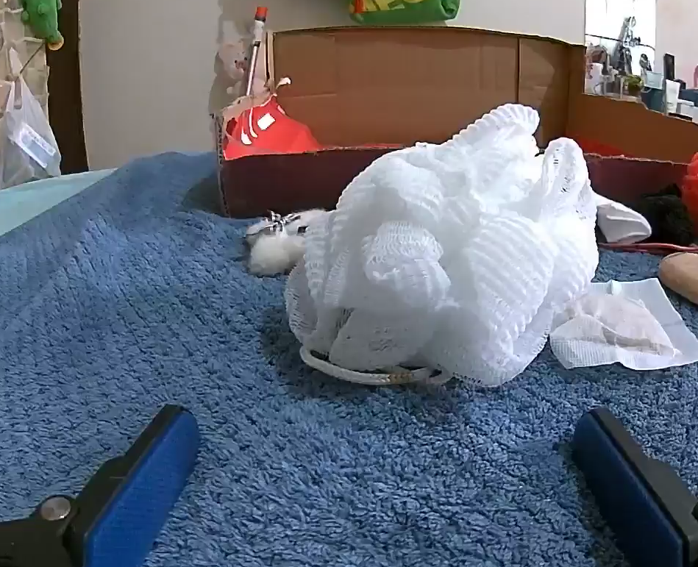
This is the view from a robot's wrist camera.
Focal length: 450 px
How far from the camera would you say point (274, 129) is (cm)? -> 40.6 cm
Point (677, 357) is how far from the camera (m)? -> 0.121 m
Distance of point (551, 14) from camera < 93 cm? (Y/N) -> N
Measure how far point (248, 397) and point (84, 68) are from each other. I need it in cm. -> 170.0 cm
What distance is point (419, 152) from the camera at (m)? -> 0.128 m
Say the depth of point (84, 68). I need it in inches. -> 51.1 in
